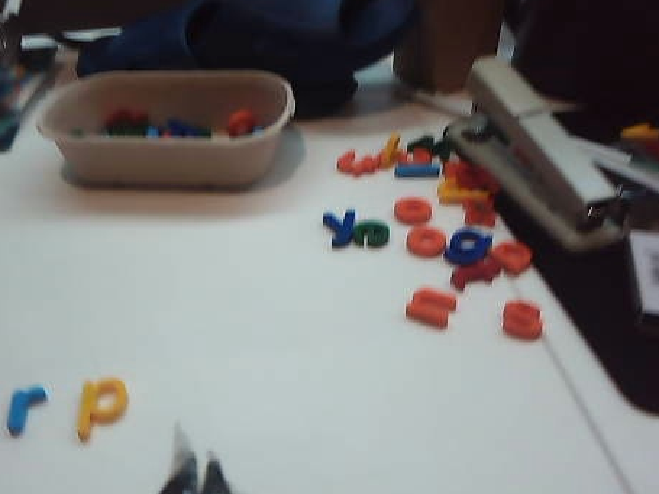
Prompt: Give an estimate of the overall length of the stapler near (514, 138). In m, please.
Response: The overall length of the stapler near (514, 138) works out to 0.144 m.

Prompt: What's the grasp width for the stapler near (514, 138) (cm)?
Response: The real-world width of the stapler near (514, 138) is close to 5.2 cm.

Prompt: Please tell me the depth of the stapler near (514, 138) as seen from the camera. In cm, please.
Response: The distance between the lens and the stapler near (514, 138) is 43.7 cm.

